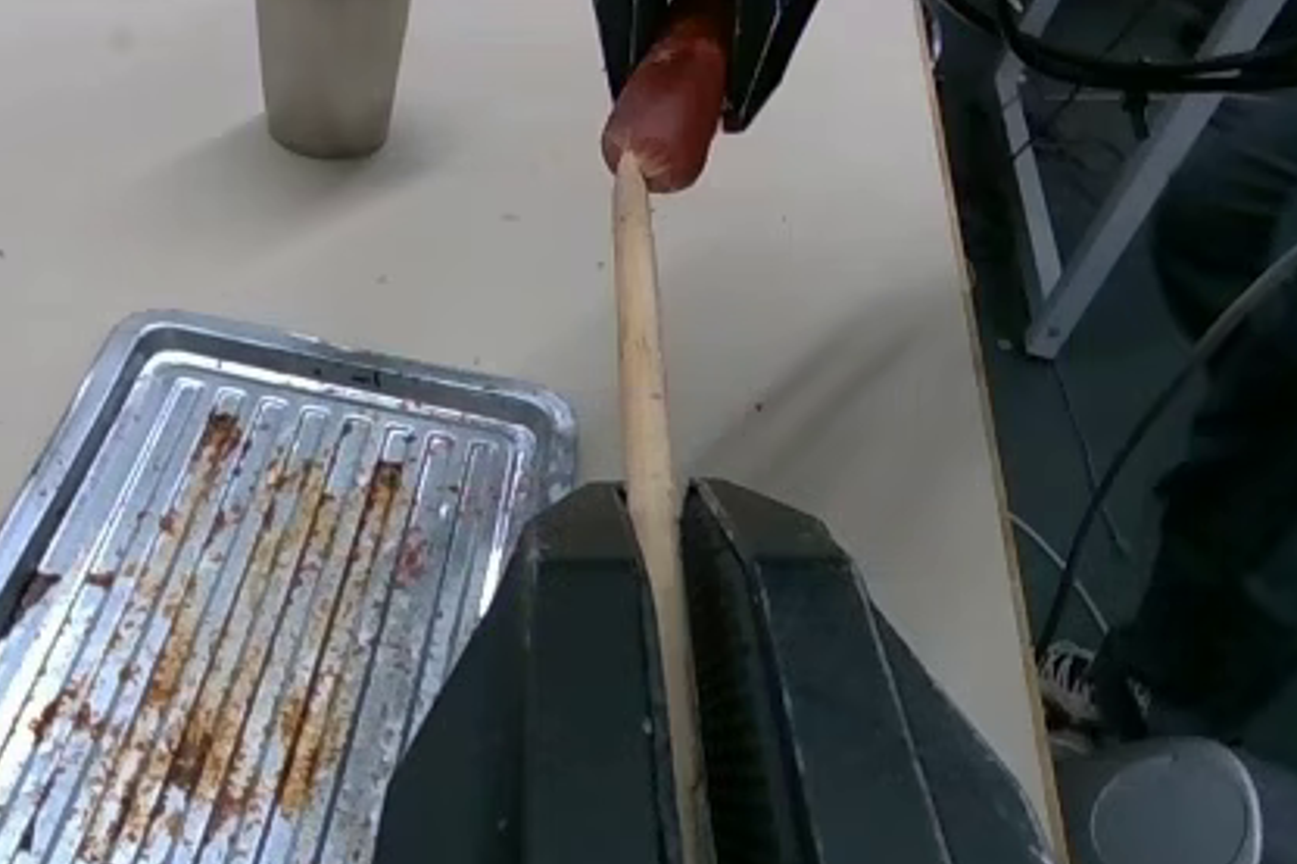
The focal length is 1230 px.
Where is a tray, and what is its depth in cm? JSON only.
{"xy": [163, 715], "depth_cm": 28.8}
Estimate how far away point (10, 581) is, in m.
0.300
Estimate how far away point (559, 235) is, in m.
0.453
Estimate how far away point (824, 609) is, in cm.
7.4
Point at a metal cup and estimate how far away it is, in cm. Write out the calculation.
Pixel: (338, 10)
Edges: (257, 15), (406, 15)
Span in pixels = 406 − 257 = 149 px
Physical span ≈ 5.1 cm
Depth = focal length × physical span / span in pixels = 1230 × 5.1 / 149 = 42.1 cm
